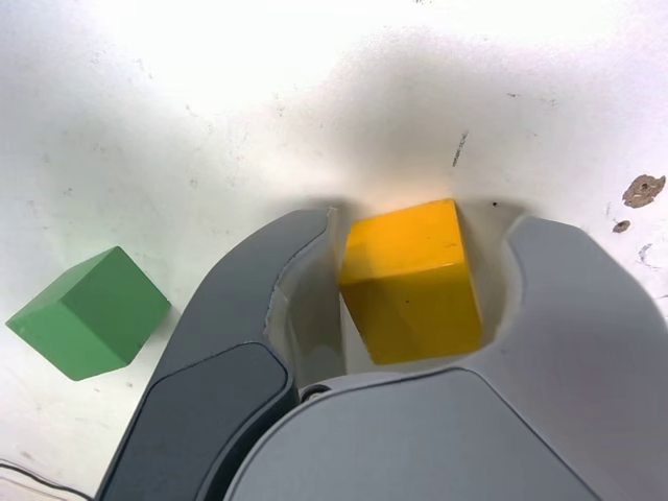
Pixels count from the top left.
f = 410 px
1. The yellow cube at <411, 282> — how long is it? Use mm. Tell me briefly.
around 54 millimeters
2. Between the yellow cube at <411, 282> and the green cube at <91, 312>, how far is it? Use mm. Tell me briefly.
That's roughly 133 millimeters.
3. Do you know how wide the yellow cube at <411, 282> is? Use mm. Tell me briefly.
Around 39 millimeters, I'd say.
4. What's the z-distance of the yellow cube at <411, 282> from the camera? Use mm. Tell me briefly.
It's roughly 120 millimeters from the lens.
